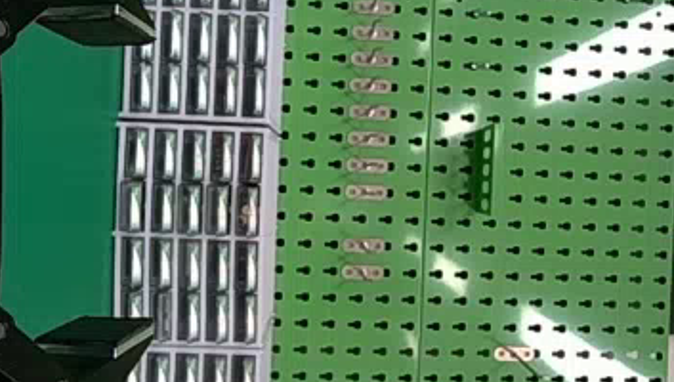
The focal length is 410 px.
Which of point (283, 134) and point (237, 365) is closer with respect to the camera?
point (237, 365)

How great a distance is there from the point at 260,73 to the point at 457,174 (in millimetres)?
406

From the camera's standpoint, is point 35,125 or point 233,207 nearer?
point 35,125

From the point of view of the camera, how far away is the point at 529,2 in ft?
2.53

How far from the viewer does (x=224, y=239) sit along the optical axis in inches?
24.18

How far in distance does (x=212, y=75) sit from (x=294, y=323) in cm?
46.3

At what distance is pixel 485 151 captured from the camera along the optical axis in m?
0.73

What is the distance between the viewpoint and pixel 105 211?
59.8 centimetres

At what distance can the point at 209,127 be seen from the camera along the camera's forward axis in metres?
0.61

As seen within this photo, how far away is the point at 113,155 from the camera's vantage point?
60.8cm

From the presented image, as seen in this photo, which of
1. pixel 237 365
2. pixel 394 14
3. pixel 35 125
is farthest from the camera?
pixel 394 14

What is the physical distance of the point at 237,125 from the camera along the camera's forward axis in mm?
617

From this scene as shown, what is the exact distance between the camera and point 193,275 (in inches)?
24.27

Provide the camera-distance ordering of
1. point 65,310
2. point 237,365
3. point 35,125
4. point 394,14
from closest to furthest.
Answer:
1. point 35,125
2. point 65,310
3. point 237,365
4. point 394,14

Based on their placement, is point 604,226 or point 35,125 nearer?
point 35,125

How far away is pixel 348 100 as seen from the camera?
2.527 feet

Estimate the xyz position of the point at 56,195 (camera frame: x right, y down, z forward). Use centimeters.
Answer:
(-33.7, 0.6, 50.1)

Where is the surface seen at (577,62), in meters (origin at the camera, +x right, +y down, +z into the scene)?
(0.467, -0.250, 0.777)

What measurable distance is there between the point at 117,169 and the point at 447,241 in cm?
57.3

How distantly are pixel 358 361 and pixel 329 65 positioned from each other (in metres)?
0.56

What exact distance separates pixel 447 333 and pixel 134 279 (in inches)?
21.77

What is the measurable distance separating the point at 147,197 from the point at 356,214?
35.5 cm

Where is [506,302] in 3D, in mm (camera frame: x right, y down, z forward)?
(327, 215, 787)
